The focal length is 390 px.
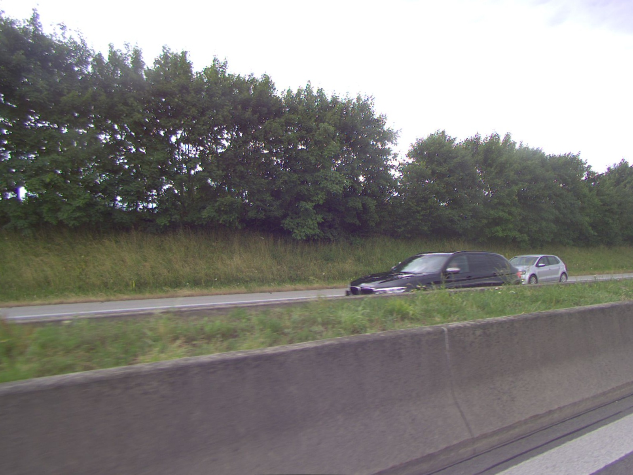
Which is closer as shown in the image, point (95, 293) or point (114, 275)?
point (95, 293)

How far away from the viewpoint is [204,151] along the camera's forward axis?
21366 millimetres

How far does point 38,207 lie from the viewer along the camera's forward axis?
1704 cm

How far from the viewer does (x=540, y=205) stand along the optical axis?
3741 cm

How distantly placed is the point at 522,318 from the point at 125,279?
16.5 m

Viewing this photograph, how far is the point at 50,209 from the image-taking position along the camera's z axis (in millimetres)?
17014

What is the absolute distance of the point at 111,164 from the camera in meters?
19.5

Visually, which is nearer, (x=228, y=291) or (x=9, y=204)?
(x=228, y=291)

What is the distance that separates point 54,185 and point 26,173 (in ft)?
3.68

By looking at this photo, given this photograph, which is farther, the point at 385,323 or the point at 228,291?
the point at 228,291

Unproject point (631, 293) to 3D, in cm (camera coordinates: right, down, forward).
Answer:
(448, 77, 568)

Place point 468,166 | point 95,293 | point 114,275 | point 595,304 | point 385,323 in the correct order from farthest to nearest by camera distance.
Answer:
point 468,166, point 114,275, point 95,293, point 595,304, point 385,323

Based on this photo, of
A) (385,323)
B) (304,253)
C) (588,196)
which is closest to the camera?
(385,323)

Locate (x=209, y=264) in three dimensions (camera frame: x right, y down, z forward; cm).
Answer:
(-550, 134, 1982)

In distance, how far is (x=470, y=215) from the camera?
1321 inches

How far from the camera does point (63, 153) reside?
17189 mm

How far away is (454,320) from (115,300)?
1163cm

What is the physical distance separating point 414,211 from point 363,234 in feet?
13.0

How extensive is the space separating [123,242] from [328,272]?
10.9 m

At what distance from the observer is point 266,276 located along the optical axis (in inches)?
793

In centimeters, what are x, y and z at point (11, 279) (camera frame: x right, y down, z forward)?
(-1185, 156, 1478)

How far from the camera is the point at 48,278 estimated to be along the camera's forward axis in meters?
15.6

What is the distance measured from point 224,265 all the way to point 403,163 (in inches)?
680
